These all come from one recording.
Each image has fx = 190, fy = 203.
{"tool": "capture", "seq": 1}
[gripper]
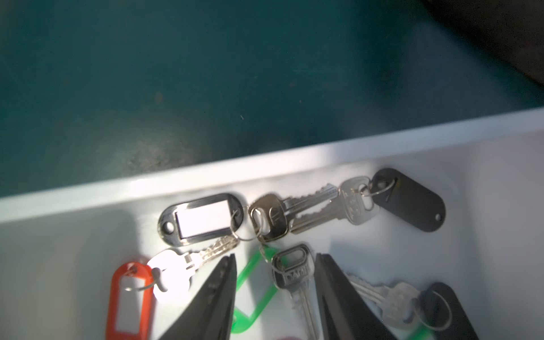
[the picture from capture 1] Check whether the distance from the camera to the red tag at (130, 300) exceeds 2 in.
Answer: yes
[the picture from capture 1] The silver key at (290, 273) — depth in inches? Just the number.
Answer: 4.3
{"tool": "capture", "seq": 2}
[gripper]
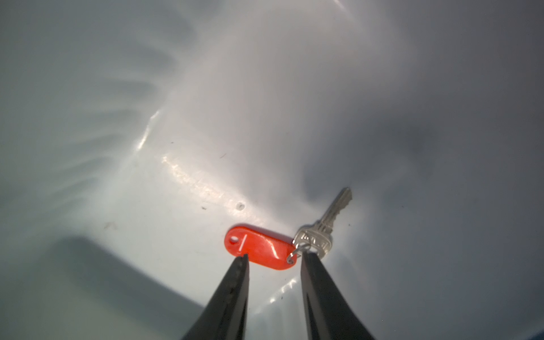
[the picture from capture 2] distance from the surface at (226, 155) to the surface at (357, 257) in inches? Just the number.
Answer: 3.9
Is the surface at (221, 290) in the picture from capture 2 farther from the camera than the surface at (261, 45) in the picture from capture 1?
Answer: no
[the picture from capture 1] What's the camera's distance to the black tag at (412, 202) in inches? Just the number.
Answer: 4.5
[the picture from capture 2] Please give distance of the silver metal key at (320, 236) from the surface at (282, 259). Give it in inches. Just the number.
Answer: 1.1
